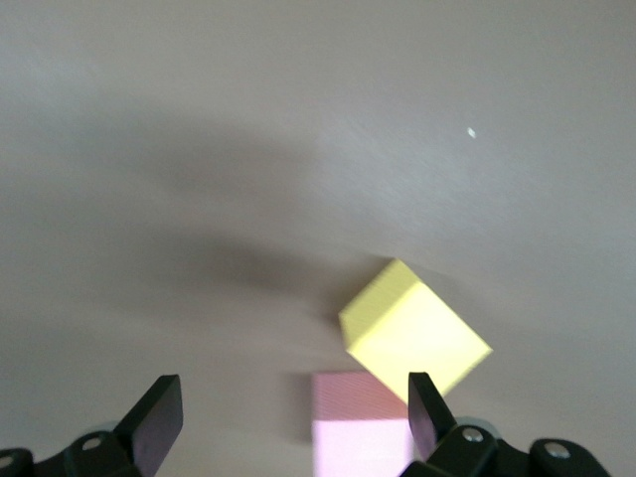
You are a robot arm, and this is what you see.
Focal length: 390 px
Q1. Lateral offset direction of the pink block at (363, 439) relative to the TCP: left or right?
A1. right

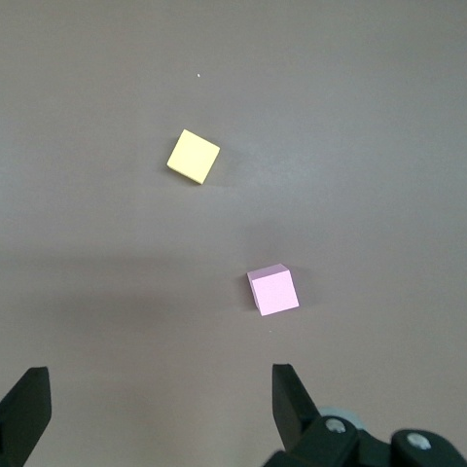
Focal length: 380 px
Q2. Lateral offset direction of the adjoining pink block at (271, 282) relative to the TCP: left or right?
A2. right

